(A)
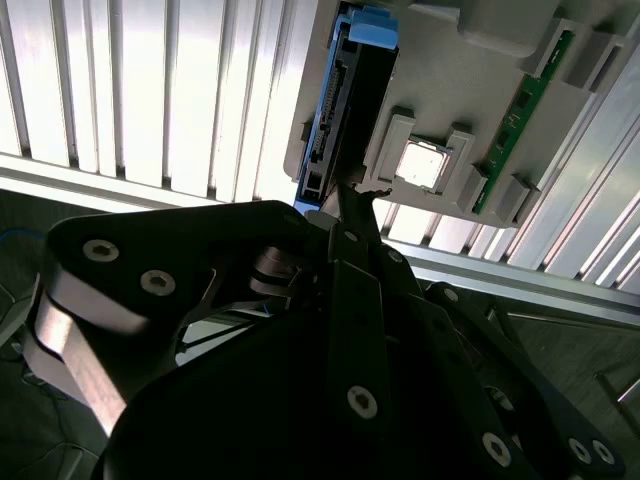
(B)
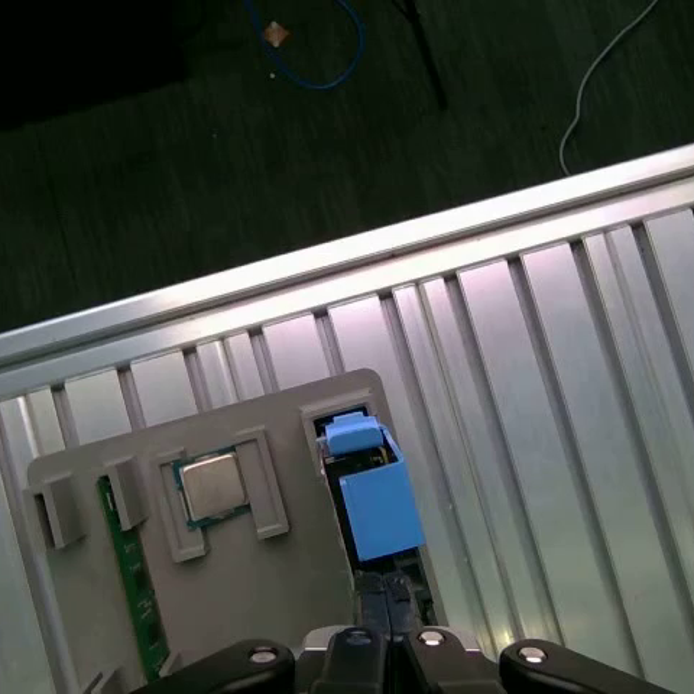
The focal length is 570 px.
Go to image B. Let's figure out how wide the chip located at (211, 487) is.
3.1 cm.
